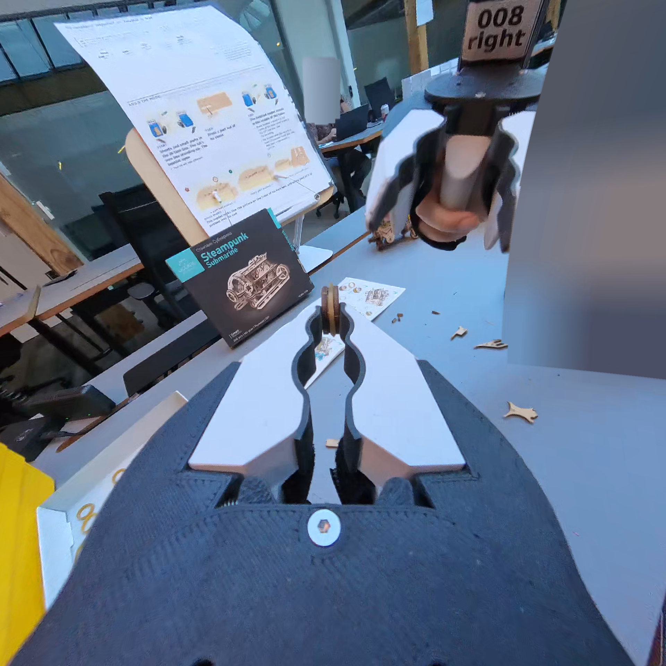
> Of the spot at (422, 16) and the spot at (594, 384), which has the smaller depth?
spot at (594, 384)
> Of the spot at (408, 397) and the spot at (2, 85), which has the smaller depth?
spot at (408, 397)
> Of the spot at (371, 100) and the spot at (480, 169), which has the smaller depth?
spot at (480, 169)
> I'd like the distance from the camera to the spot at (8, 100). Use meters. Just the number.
2.56
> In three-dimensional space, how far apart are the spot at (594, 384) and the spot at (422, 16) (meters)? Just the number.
5.24
